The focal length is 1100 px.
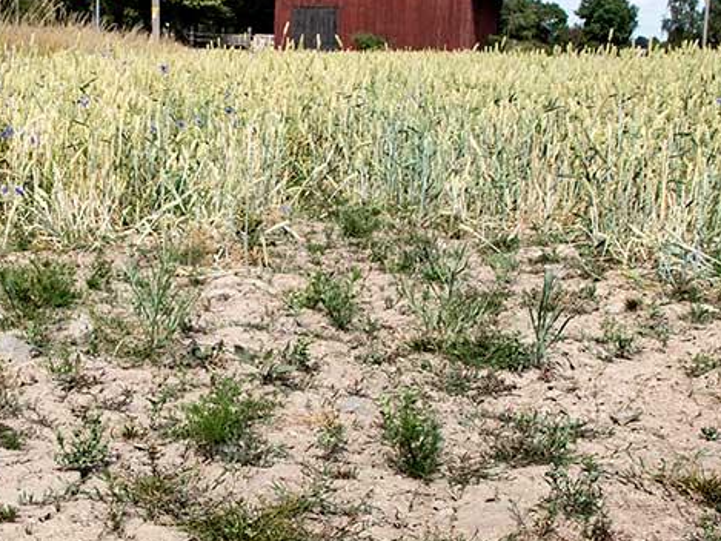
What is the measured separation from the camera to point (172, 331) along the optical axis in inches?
141

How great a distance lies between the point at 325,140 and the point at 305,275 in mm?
2481

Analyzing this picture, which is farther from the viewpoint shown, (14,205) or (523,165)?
(523,165)

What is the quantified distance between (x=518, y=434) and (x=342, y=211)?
7.66 ft

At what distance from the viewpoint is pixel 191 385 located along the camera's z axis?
10.9 feet

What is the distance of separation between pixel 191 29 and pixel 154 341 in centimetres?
4635

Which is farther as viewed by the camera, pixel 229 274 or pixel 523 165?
pixel 523 165

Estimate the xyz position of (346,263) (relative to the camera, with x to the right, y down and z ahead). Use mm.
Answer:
(-68, -27, 4732)

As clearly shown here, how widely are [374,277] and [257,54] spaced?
8307 millimetres

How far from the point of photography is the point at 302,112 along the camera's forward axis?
731 cm

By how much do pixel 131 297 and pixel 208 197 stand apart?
122 centimetres

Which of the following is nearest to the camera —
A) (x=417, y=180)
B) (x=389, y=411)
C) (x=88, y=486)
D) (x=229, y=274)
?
(x=88, y=486)

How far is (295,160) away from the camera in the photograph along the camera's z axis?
20.4 ft

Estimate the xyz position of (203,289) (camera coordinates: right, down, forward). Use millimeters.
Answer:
(-604, 73, 4216)

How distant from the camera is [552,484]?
2836 millimetres

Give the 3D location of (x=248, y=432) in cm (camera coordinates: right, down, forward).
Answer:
(-31, 45, 304)

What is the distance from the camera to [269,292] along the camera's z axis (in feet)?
13.9

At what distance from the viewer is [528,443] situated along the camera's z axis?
3.11m

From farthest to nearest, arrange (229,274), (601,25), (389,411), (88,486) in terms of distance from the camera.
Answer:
(601,25), (229,274), (389,411), (88,486)

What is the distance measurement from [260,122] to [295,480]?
12.8 ft

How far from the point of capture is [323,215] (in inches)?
214

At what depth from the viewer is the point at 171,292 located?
4.04 metres

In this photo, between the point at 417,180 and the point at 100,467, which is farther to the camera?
the point at 417,180
